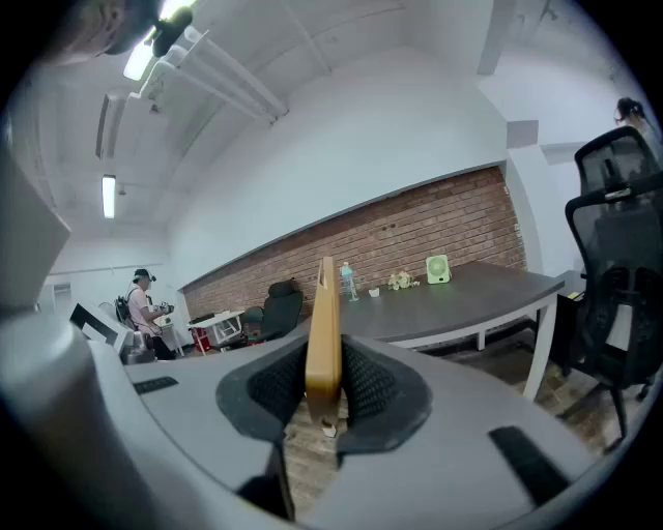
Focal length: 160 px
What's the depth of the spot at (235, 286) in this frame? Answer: Looks like 81 inches.
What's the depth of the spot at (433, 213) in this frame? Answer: Looks like 42 inches.
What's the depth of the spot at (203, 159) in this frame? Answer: Looks like 73 inches.
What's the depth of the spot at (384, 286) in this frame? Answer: Looks like 48 inches.
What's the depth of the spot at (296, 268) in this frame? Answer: Looks like 63 inches.
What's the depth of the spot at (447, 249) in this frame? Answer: Looks like 41 inches.
